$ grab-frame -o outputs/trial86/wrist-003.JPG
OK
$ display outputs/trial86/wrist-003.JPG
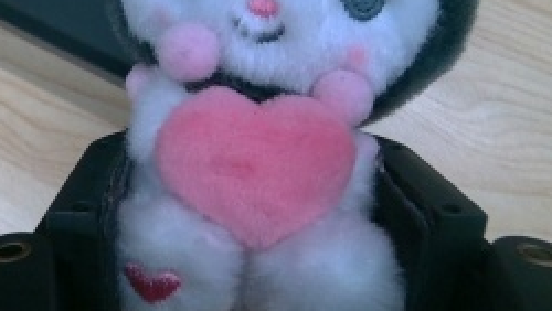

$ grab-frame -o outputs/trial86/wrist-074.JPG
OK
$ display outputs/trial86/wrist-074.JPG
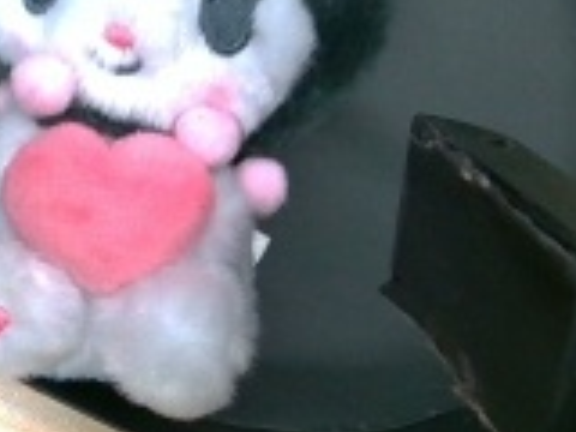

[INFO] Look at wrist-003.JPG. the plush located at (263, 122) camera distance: 0.072 m.
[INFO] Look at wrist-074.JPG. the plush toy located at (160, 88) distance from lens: 0.120 m.
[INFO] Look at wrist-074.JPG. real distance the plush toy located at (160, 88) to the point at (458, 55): 0.080 m.
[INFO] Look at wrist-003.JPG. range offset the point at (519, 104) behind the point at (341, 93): 0.145 m.
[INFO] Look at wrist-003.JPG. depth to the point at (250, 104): 0.074 m.
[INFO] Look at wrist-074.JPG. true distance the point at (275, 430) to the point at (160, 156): 0.077 m.
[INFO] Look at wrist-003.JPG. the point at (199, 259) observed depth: 0.072 m.
